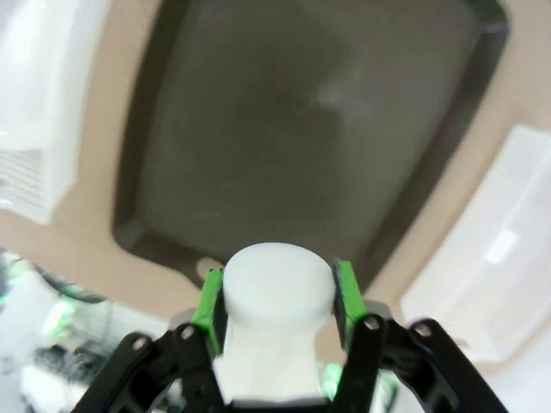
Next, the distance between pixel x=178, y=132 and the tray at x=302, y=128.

11.5 centimeters

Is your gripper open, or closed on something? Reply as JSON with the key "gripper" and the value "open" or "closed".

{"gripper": "closed"}

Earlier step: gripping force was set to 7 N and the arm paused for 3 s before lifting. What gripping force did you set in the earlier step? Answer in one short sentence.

The gripping force was set to 7 N.

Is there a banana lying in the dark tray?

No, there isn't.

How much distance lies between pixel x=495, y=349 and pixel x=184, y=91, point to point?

56.6 centimeters

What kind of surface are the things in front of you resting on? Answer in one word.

Table

